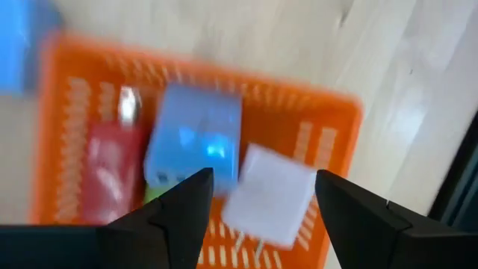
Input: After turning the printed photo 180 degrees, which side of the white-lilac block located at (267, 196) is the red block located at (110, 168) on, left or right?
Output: Right
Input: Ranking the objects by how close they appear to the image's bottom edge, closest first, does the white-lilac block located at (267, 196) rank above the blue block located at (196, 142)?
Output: Yes
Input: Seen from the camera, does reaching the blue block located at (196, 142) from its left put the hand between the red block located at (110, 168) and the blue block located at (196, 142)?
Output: Yes
